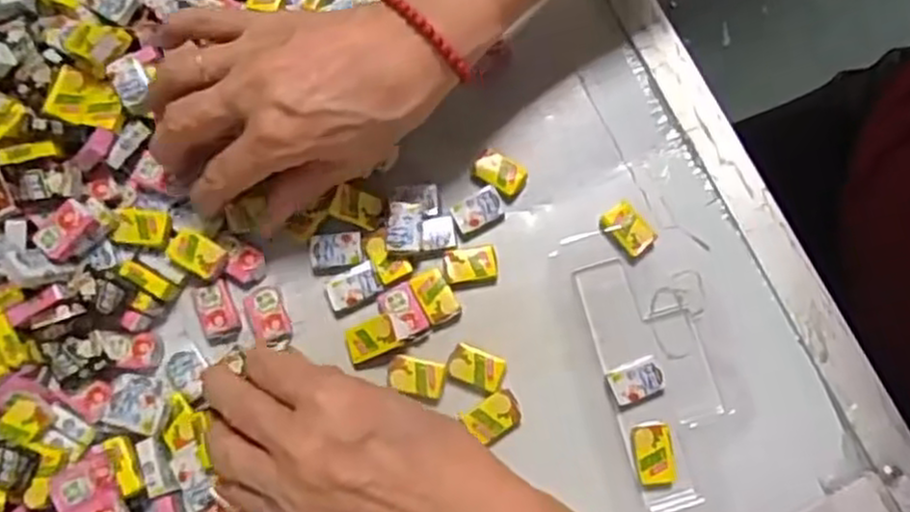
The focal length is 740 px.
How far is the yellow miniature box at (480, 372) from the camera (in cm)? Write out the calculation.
Edge pixels: (449, 356), (503, 383)
Real span ≈ 2.9 cm
Span in the image = sqrt((503 - 449)^2 + (383 - 356)^2) = 60 px
Depth = focal length * real span / span in the image = 740 * 2.9 / 60 = 35.8 cm
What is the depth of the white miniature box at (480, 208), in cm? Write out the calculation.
Edge pixels: (455, 225), (502, 198)
Real span ≈ 2.7 cm
Span in the image = sqrt((502 - 455)^2 + (225 - 198)^2) = 54 px
Depth = focal length * real span / span in the image = 740 * 2.7 / 54 = 37.0 cm
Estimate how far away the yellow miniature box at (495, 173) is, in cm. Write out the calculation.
Edge pixels: (477, 159), (523, 189)
Real span ≈ 2.9 cm
Span in the image = sqrt((523 - 477)^2 + (189 - 159)^2) = 55 px
Depth = focal length * real span / span in the image = 740 * 2.9 / 55 = 39.0 cm
